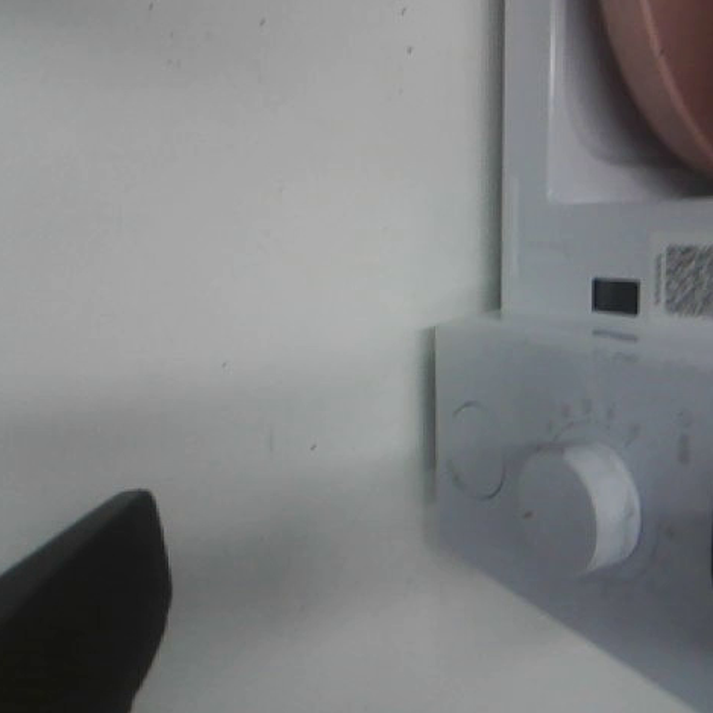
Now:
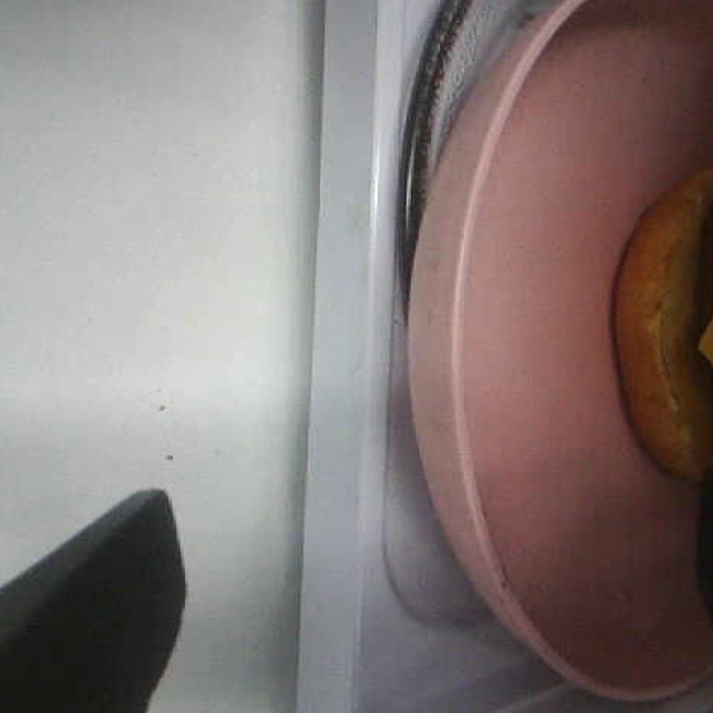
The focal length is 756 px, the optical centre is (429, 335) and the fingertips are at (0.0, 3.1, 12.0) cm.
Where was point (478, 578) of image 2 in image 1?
[638, 63]
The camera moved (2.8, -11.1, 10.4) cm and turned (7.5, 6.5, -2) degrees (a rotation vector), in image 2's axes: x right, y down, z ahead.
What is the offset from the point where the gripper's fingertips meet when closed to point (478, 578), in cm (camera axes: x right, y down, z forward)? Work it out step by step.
In image 1: (638, 63)
Lens distortion: small
Corrected for the turn = (638, 63) rotated by (-7.5, -6.5, 2) degrees = (549, 181)
Parallax in y = 181 - 578 = -397 px
Pixels from centre = 181 - 335 = -154 px
Depth = (focal length * move down - pixels from centre * move ahead) / parallax = (756 * (-11.1) - (-154) * 10.4) / (-397) = (-8391.6 - (-1601.6)) / (-397) = -6790 / (-397) = 17.1 cm
Right of the camera = (x - centre x) * depth / focal length = (478 - 429) * 17.1 / 756 = 1.1 cm
Down from the camera = (y - centre y) * depth / focal length = (578 - 335) * 17.1 / 756 = 5.5 cm
Offset = (right, down, depth) - fingertips = (1.1, 5.5, 17.1) - (0.0, 3.1, 12.0) = (1.1, 2.4, 5.1) cm
Between the fingers? no
